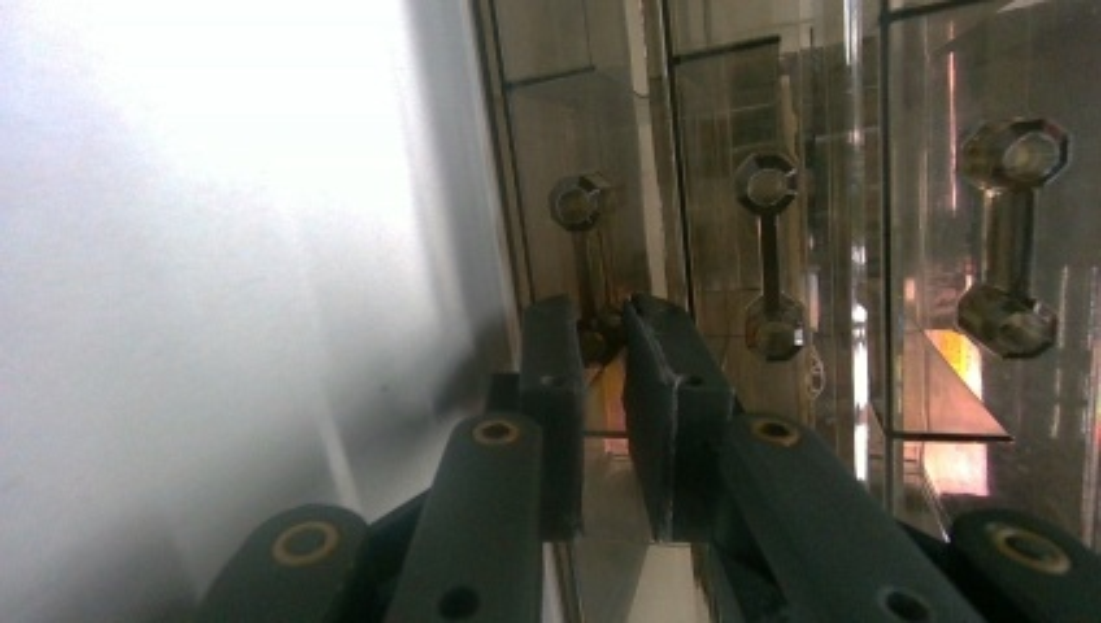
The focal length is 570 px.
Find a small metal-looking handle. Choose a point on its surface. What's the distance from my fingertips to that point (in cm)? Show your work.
Where the fingertips would meet: at (594, 343), depth ≈ 11.2 cm
Small metal-looking handle: at (1014, 154), depth ≈ 6.6 cm
Ahead = object depth - fingertip depth = 6.6 - 11.2 = -4.6 cm
Right of the fingertips ≈ 4.6 cm
Down from the fingertips ≈ -2.5 cm
Straight-line distance = √(ahead² + right² + down²) = √((-4.6)² + 4.6² + (-2.5)²) = 7.0 cm
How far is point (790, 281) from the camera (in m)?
0.083
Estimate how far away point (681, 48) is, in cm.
8.3
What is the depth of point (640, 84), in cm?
8.6
